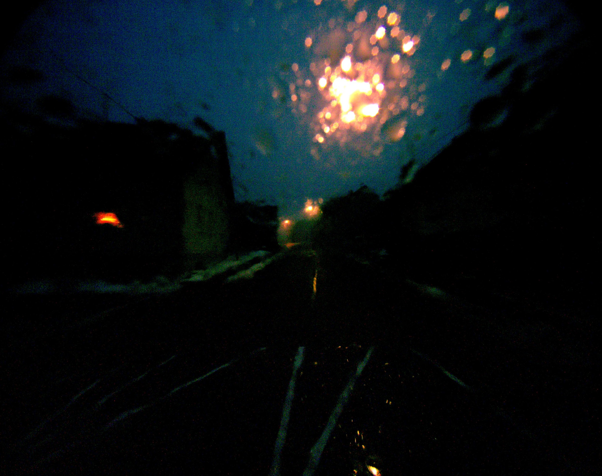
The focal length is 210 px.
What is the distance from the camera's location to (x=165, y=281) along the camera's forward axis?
8272mm

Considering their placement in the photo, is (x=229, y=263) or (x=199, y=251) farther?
(x=229, y=263)

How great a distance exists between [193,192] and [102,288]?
527 cm

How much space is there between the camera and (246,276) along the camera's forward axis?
9.18 m

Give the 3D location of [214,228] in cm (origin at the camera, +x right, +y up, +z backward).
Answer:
(-587, 78, -1422)

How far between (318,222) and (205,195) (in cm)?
4037

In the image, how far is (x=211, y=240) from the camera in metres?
13.4

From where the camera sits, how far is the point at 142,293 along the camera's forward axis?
21.2 ft

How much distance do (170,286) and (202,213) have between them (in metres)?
5.01

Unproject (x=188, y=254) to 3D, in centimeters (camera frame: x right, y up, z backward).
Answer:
(-516, -64, -956)

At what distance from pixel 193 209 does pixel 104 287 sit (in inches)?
188

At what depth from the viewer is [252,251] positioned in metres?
20.8

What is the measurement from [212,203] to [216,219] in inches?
54.6

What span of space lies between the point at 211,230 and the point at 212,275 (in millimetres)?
4855

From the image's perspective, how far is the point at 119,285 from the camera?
26.4 feet

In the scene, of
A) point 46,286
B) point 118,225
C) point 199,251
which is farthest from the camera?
point 199,251

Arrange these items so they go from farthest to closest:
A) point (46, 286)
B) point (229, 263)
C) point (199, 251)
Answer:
1. point (229, 263)
2. point (199, 251)
3. point (46, 286)

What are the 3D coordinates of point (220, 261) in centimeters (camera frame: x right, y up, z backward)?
(-576, -152, -1498)

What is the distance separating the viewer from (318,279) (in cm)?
861

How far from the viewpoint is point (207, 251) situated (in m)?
12.4

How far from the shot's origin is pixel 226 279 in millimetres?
9207

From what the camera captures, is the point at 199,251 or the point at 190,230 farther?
the point at 199,251
